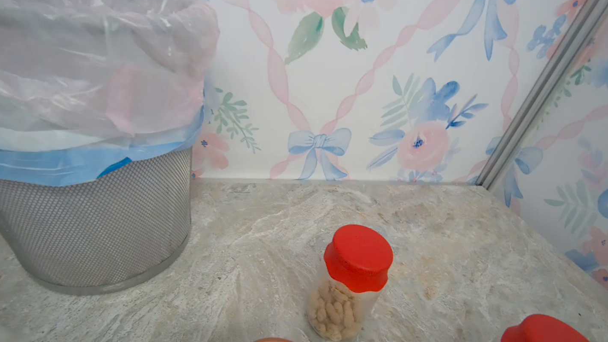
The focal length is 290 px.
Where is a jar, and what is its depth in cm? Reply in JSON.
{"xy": [347, 286], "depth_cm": 29.1}
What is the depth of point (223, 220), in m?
0.489
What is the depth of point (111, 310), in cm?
34.0
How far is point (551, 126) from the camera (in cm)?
65.3
